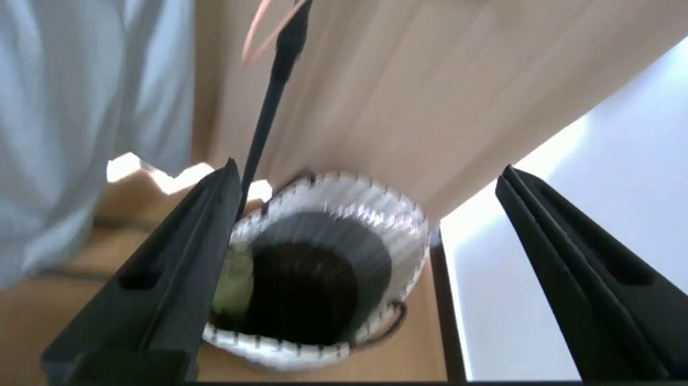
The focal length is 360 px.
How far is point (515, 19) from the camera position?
30.10 inches

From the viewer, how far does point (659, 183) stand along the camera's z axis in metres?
0.68

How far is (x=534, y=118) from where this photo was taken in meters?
0.95

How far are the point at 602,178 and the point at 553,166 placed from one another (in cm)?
13.3

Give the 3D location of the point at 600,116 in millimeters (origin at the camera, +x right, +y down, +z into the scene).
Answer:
(588, -177, 808)

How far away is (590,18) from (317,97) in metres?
0.64

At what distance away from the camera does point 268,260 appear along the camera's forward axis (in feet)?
3.23

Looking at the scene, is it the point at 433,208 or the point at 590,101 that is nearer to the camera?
the point at 590,101

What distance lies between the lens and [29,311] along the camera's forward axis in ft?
2.61

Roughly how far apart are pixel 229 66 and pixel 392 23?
1.285 ft

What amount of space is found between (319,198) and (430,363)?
0.67 m

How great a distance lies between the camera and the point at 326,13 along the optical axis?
2.479ft

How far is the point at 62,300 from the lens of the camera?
2.711 ft

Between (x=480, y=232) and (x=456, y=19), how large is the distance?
2.015 feet

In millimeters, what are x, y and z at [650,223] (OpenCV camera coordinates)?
(596, 60, 685)

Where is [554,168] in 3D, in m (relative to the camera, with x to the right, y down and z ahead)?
(0.535, -0.061, 0.900)

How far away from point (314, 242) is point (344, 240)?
0.288 feet

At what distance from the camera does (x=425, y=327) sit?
1.17 metres

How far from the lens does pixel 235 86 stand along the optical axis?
90.4 cm

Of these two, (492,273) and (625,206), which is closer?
(625,206)

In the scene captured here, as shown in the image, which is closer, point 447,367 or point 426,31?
point 426,31
